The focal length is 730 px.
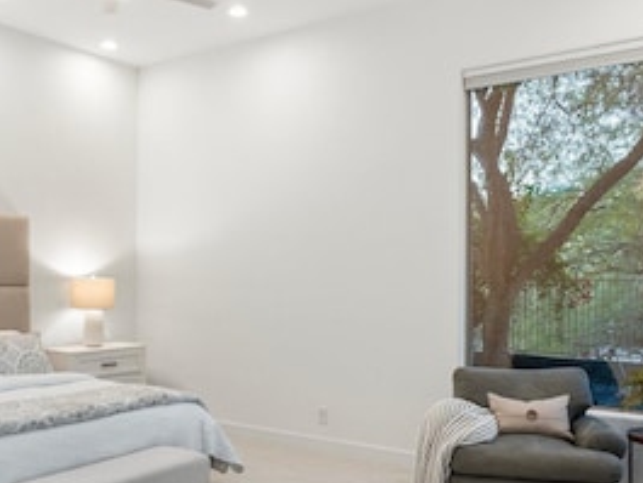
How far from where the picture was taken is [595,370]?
463 cm

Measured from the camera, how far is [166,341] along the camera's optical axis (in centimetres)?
636

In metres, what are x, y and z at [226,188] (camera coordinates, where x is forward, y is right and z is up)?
(6.06, -0.80, 0.43)

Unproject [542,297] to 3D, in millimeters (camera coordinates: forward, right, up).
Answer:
(4838, 1407, -370)

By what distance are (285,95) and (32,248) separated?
7.71 ft

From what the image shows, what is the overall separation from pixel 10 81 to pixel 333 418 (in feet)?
11.8

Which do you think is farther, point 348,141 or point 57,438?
point 348,141

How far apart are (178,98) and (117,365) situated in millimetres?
2356

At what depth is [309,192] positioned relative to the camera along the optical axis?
5619mm

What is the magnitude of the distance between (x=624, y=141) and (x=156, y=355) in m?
4.08

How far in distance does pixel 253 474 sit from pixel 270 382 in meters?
1.05

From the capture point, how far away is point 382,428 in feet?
16.9

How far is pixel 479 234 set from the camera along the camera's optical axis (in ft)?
16.6

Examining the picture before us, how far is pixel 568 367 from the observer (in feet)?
15.2

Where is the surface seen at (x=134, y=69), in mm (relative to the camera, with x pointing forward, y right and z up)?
(6664, -1716, 1555)

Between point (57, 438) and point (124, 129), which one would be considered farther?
point (124, 129)

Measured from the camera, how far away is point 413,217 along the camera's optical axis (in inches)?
202

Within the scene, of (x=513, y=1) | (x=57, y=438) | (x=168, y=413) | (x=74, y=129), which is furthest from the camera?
(x=74, y=129)

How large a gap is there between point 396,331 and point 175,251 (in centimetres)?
223

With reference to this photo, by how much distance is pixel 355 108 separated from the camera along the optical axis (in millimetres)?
5456

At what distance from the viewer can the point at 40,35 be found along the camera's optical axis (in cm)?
581

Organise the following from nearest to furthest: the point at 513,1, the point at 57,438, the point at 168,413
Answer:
the point at 57,438
the point at 168,413
the point at 513,1

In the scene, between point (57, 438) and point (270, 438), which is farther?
point (270, 438)
